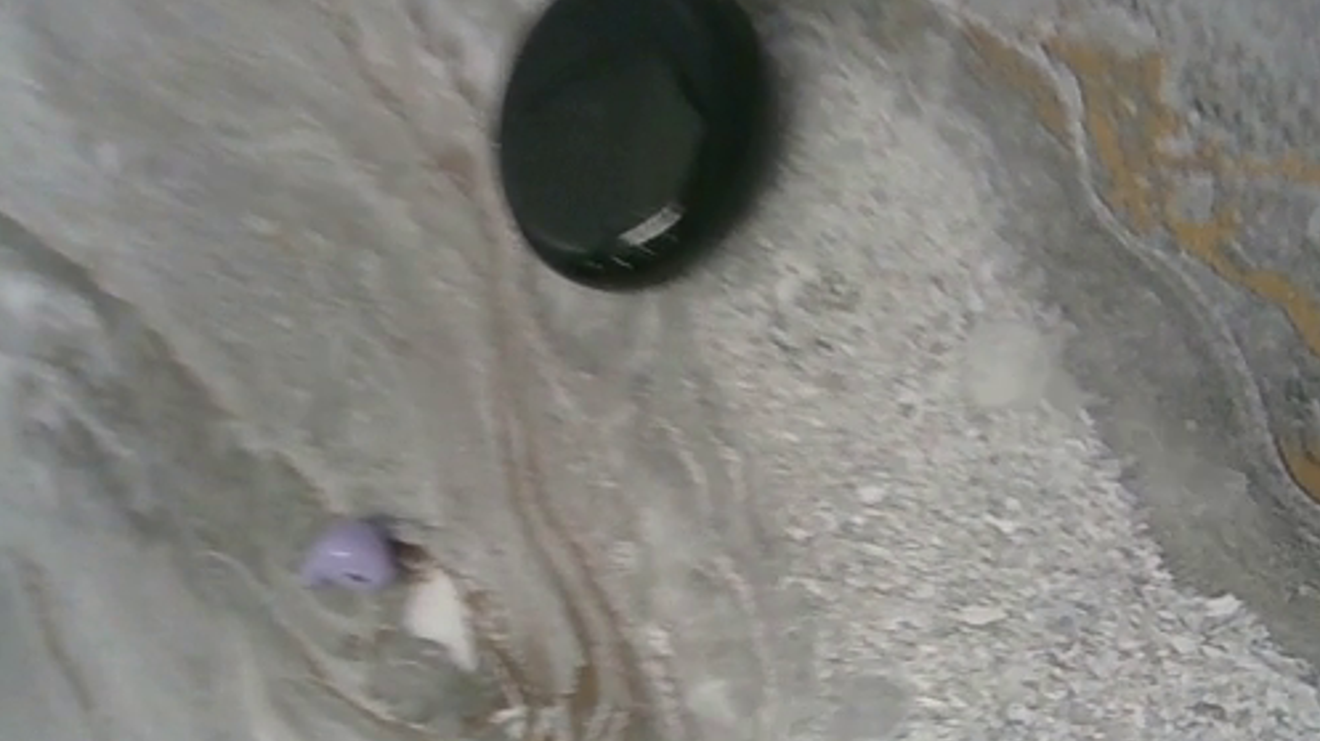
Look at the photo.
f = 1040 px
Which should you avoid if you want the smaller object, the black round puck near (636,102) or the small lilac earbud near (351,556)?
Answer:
the black round puck
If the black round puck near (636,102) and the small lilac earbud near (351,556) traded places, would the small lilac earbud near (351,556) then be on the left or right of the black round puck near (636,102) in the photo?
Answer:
right
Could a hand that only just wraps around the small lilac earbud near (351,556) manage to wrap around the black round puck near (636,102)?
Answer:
no
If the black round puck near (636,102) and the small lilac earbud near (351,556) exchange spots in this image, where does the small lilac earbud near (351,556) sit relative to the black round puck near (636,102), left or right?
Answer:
right
